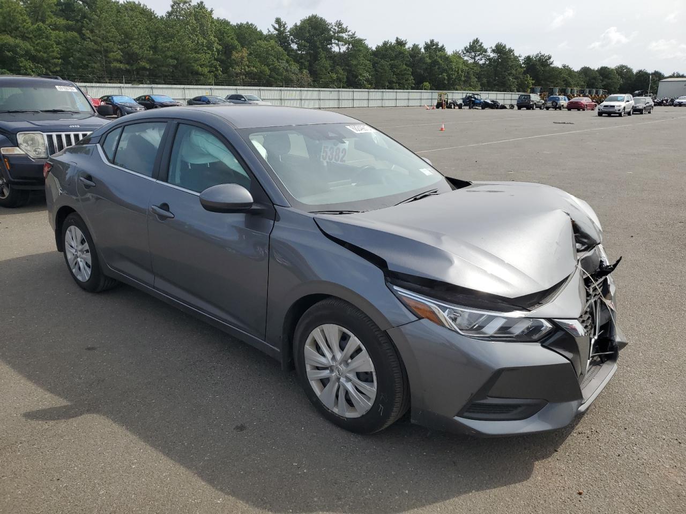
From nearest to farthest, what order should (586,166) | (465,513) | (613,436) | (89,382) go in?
(465,513)
(613,436)
(89,382)
(586,166)

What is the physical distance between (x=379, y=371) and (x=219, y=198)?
4.34ft

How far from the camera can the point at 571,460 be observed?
2807 millimetres

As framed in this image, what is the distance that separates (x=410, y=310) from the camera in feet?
8.62

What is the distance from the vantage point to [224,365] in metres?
3.79

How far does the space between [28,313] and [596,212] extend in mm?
7462

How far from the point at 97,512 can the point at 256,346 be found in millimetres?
1269

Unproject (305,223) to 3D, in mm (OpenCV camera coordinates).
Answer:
(-205, -185, 3137)

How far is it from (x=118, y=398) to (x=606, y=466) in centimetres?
269

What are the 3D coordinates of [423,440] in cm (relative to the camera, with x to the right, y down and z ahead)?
(42, 96, 298)

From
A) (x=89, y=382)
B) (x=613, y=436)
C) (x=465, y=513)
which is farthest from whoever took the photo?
(x=89, y=382)

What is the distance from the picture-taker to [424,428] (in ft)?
10.1

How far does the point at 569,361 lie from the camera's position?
2592 millimetres

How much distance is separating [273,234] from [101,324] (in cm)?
203

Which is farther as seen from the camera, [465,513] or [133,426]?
[133,426]

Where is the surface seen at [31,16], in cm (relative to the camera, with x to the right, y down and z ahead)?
(-4369, -3377, 7975)

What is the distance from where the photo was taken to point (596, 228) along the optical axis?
3.81 m

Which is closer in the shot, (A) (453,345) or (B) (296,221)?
(A) (453,345)

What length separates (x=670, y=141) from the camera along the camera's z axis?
21.5 meters

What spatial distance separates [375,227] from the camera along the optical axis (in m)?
2.97

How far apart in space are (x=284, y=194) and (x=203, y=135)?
907 mm

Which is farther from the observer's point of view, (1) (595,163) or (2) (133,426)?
(1) (595,163)

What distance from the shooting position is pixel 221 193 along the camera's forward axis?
323 cm
